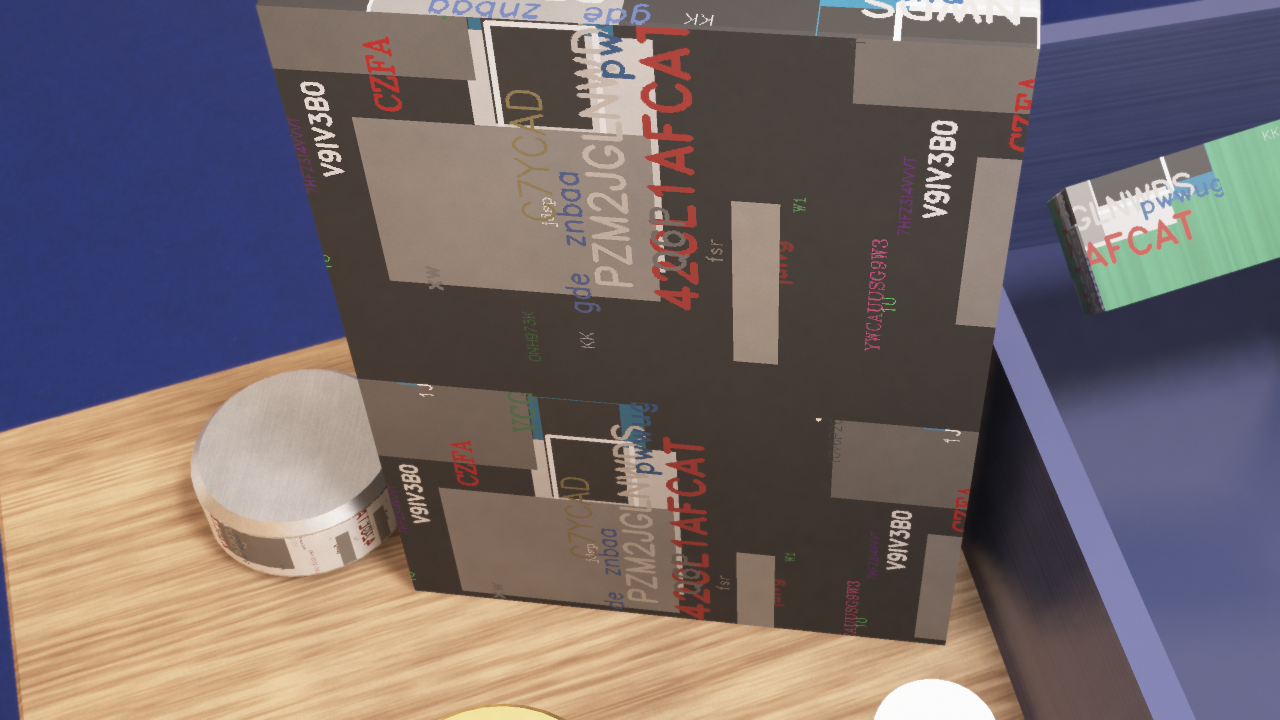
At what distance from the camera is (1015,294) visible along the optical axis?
74.9 centimetres

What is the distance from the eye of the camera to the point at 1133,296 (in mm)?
597

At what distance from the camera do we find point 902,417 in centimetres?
54.1

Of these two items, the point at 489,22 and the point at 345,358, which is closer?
the point at 489,22

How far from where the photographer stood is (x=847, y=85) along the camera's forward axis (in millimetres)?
443

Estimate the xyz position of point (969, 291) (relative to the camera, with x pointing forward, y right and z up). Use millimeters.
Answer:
(494, 96, 20)

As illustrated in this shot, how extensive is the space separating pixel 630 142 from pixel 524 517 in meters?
0.191

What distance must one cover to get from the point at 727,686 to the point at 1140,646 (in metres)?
0.180

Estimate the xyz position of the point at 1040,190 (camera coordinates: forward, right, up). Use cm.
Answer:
(74.2, 17.5, 7.4)

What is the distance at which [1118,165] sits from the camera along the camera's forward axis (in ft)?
2.424

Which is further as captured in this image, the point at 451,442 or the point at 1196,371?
the point at 1196,371

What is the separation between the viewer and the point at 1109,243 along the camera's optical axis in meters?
0.598

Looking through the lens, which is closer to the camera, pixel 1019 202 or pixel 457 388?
pixel 457 388

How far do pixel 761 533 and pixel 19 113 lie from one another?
6.584 ft

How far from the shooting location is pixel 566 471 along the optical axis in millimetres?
591

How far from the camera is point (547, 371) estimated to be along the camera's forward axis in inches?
21.69

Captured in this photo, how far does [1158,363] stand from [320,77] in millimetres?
404
